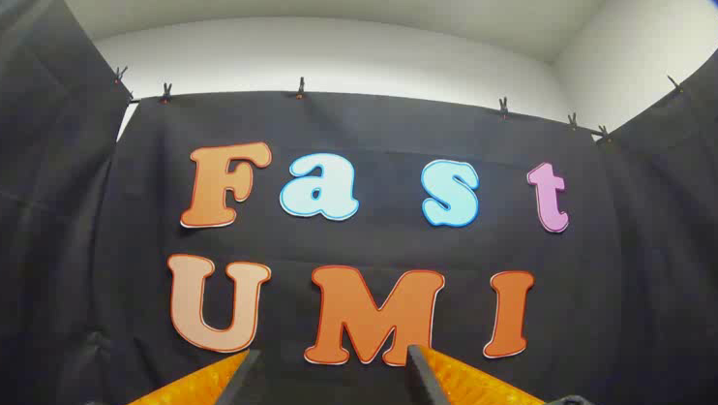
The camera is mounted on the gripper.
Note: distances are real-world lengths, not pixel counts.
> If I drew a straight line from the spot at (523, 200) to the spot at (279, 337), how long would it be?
77.2 centimeters
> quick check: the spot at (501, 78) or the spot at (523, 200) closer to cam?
The spot at (523, 200)
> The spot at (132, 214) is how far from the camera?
72.2 centimeters
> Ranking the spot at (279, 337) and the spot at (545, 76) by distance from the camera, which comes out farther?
The spot at (545, 76)
